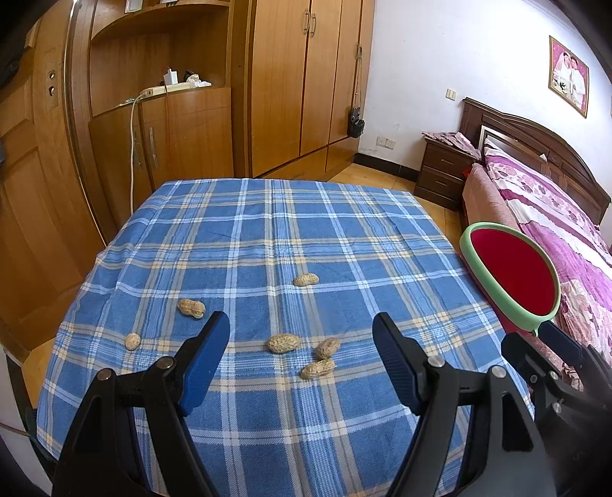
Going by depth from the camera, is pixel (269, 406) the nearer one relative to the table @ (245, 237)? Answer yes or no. Yes
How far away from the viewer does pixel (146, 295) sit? About 8.9 inches
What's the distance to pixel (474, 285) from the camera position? About 10.9 inches
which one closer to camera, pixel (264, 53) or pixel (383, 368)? Pixel (383, 368)
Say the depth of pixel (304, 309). About 9.4 inches
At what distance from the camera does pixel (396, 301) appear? About 9.9 inches
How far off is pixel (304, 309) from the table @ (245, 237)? About 5.5 inches
